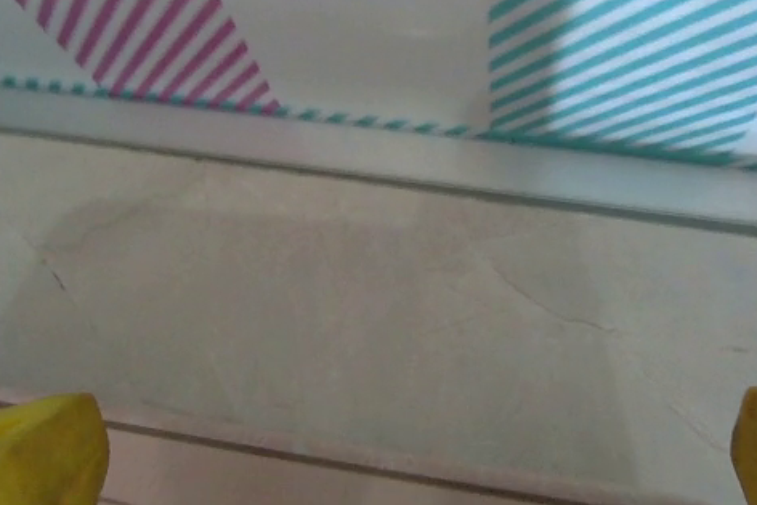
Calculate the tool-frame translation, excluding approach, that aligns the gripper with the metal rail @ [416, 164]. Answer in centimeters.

0.1 to the right and 2.4 down

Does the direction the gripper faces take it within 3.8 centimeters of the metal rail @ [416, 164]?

yes

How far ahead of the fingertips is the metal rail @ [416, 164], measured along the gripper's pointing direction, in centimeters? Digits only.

14.9

